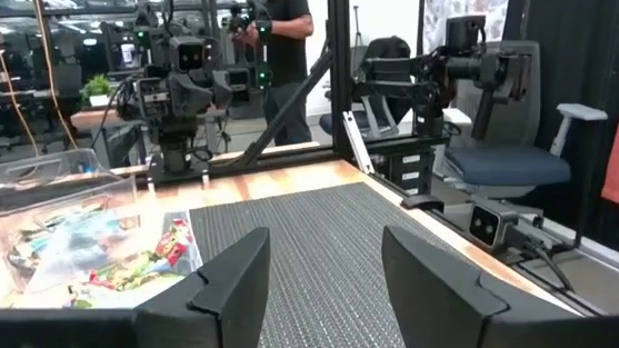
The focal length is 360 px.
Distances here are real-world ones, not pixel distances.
* **the spot at (56, 25) distance from the spot at (196, 26):** 356.2 cm
* **closer to camera (the spot at (196, 26) vs the spot at (176, 185)):** The spot at (196, 26)
* **more distant of the spot at (153, 170) / the spot at (449, 337):** The spot at (153, 170)
* **camera distance difference the spot at (56, 25) vs the spot at (542, 289):** 284.8 cm
